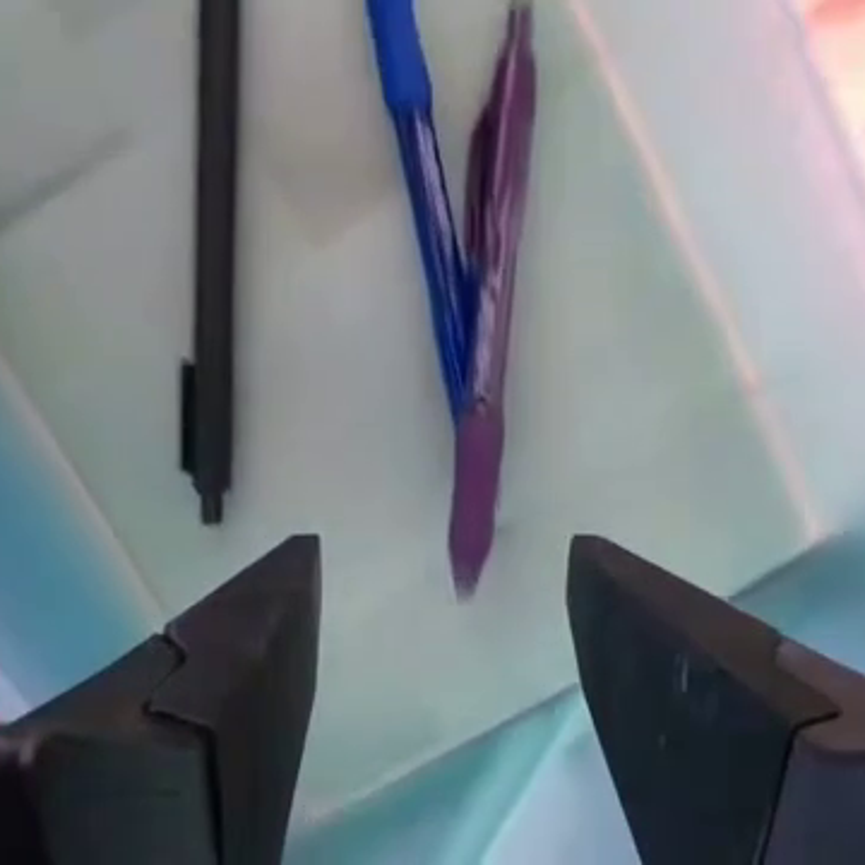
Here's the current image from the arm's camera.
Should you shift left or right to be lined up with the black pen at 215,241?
left
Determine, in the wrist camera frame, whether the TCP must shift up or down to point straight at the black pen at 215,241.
up
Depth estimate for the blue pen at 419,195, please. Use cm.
19.1
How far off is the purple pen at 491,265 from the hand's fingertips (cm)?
10.4
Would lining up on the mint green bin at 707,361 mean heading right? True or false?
True.
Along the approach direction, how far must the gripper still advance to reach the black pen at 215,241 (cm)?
10.3
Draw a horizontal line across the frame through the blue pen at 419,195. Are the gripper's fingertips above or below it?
Below.
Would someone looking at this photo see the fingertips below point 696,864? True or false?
False.
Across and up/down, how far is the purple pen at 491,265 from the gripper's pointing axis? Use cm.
right by 1.5; up by 3.0
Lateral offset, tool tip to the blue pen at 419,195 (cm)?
left by 0.3
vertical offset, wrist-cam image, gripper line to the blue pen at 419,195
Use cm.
up by 4.6
